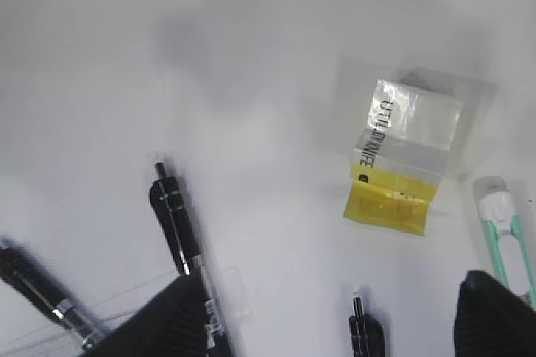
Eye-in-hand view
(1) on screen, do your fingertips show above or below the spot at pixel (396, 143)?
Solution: In the photo, the fingertips are below the spot at pixel (396, 143).
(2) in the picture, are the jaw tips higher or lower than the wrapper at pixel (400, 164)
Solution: In the picture, the jaw tips appear lower than the wrapper at pixel (400, 164).
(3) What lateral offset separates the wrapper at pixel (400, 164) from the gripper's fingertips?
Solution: The left/right gap between the gripper fingers and the wrapper at pixel (400, 164) measures 3.3 cm right.
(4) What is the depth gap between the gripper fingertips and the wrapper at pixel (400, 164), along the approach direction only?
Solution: Ignoring sideways offset, the wrapper at pixel (400, 164) is ahead of the fingertips along the gripper's pointing direction by 9.4 cm.
